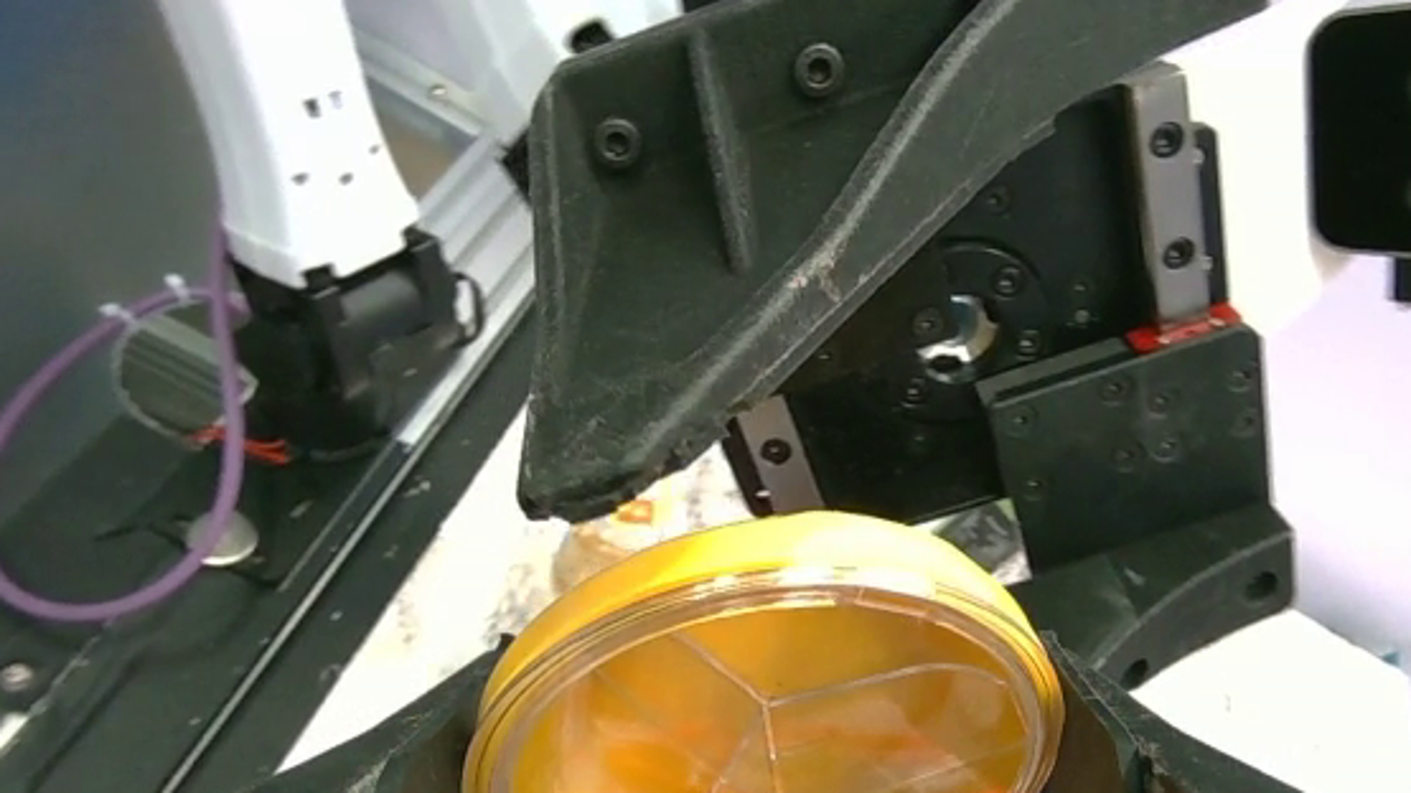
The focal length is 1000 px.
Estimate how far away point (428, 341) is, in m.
0.47
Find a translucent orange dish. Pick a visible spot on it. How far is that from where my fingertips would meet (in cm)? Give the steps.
Where the fingertips would meet: pixel (779, 679), depth ≈ 14.9 cm
Translucent orange dish: pixel (776, 720), depth ≈ 11.4 cm
Ahead = object depth − fingertip depth = 11.4 − 14.9 = -3.5 cm
Right of the fingertips ≈ 0.1 cm
Down from the fingertips ≈ 0.0 cm
Total distance = √(ahead² + right² + down²) = √((-3.5)² + 0.1² + 0.0²) = 3.5 cm
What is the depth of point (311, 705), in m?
0.48
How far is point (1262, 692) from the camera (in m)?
0.74
